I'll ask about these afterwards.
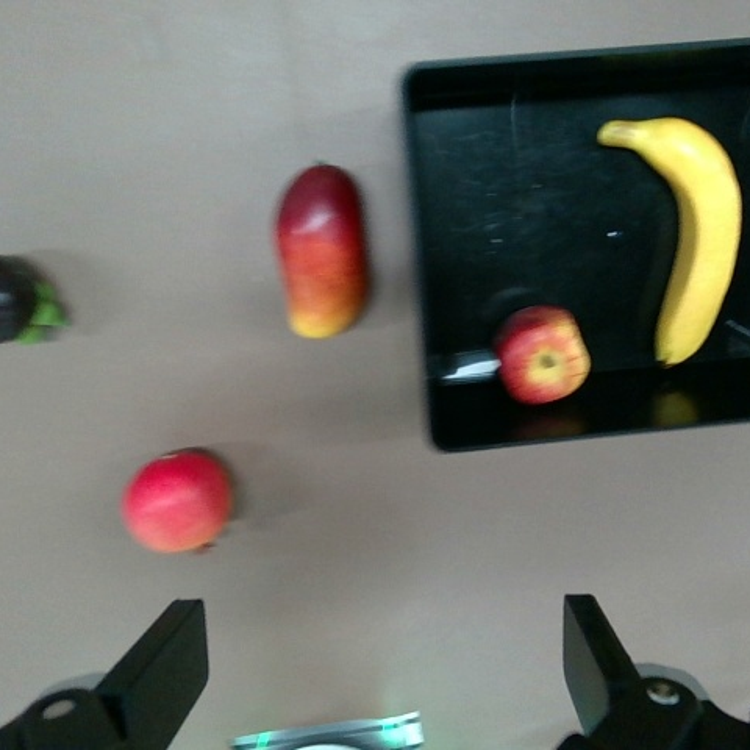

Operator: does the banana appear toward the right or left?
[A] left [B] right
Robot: B
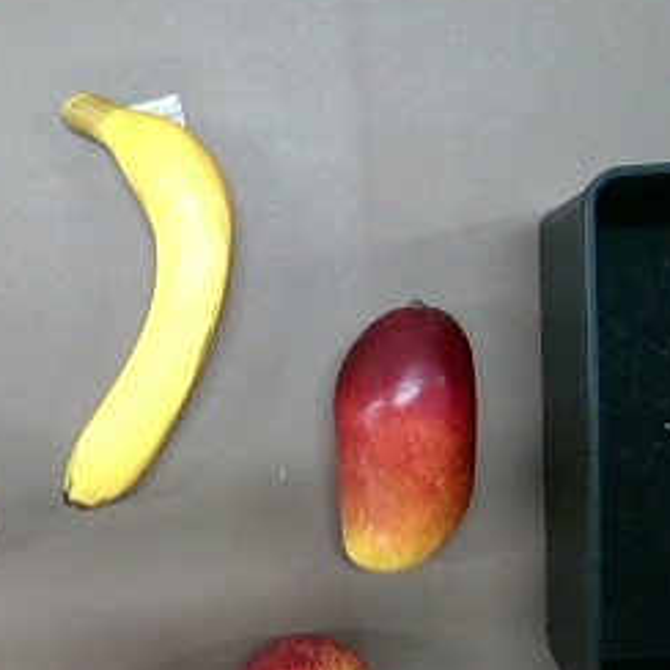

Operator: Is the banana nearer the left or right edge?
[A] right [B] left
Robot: B
